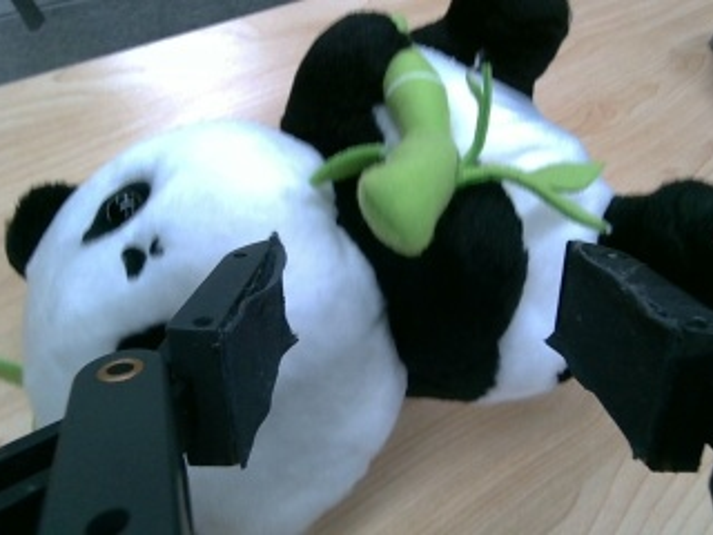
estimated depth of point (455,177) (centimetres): 13
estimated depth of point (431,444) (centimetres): 21
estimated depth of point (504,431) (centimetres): 21
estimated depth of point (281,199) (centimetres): 13
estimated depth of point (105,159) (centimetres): 26
